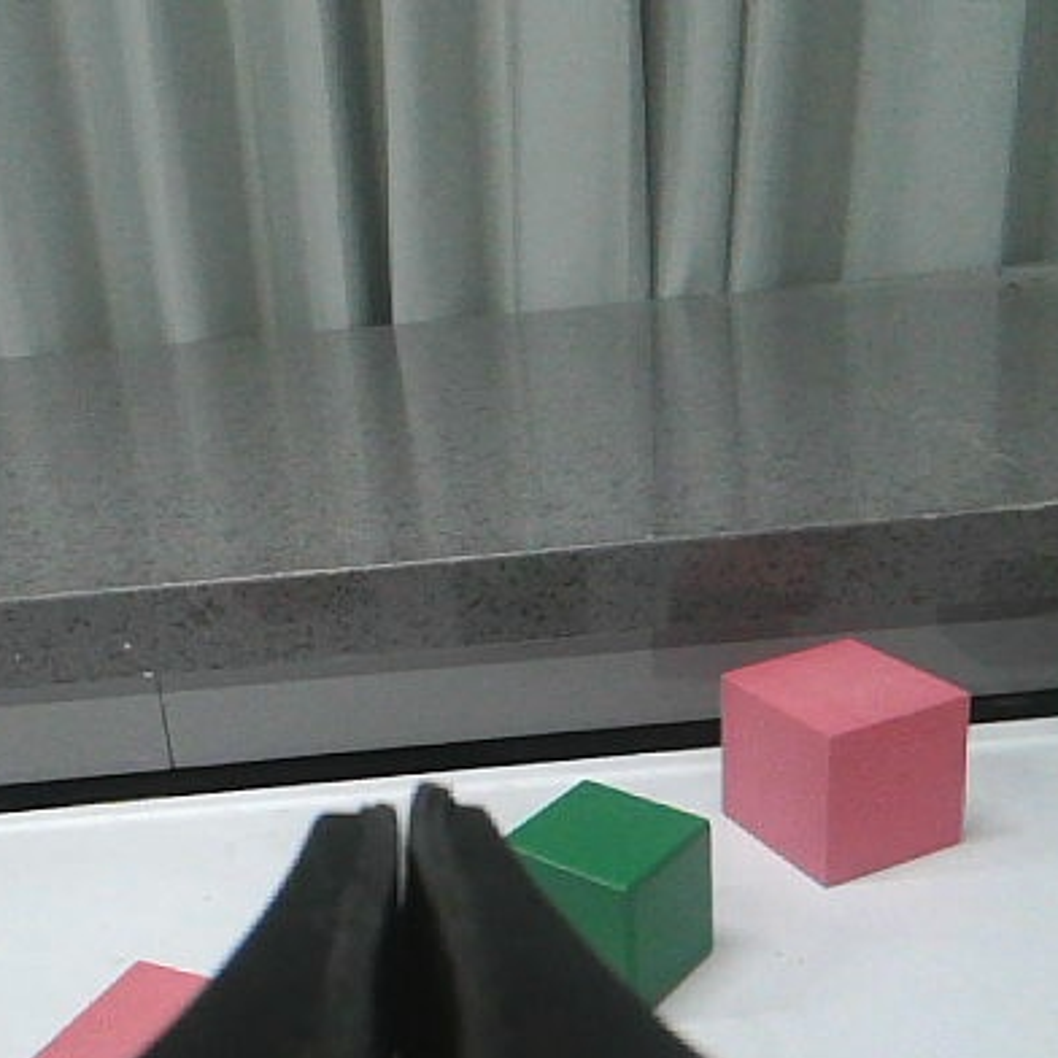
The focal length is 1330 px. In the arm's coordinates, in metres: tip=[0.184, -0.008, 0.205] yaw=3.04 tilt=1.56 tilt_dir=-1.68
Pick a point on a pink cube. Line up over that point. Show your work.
Pink cube: at (843, 740)
Where the gripper would land: below the image
Offset right in the image ~ 0.149 m
Offset up in the image ~ 0.298 m
Image right, in the arm's axes = (cos(yaw), sin(yaw)) = (cos(3.04), sin(3.04)) = (-0.995, 0.101)
Image up, in the arm's axes = (-sin(yaw), cos(yaw)) = (-0.101, -0.995)
Move = offset right * image right + offset up * image up = 0.149 * (-0.995, 0.101) + 0.298 * (-0.101, -0.995) = (-0.178, -0.281) m
Goal = tip + move = (0.184, -0.008) + (-0.178, -0.281) = (0.006, -0.289) m
Distance to move = sqrt((-0.178)**2 + (-0.281)**2) = 0.333 m
Already lined up (within 0.02 m)? 0.333 >= 0.02, so no
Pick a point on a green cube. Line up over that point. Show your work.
Green cube: at (616, 856)
Where the gripper would land: below the image
Offset right in the image ~ 0.065 m
Offset up in the image ~ 0.248 m
Image right, in the arm's axes = (cos(yaw), sin(yaw)) = (cos(3.04), sin(3.04)) = (-0.995, 0.101)
Image up, in the arm's axes = (-sin(yaw), cos(yaw)) = (-0.101, -0.995)
Move = offset right * image right + offset up * image up = 0.065 * (-0.995, 0.101) + 0.248 * (-0.101, -0.995) = (-0.090, -0.240) m
Goal = tip + move = (0.184, -0.008) + (-0.090, -0.240) = (0.094, -0.248) m
Distance to move = sqrt((-0.090)**2 + (-0.240)**2) = 0.256 m
Already lined up (within 0.02 m)? 0.256 >= 0.02, so no
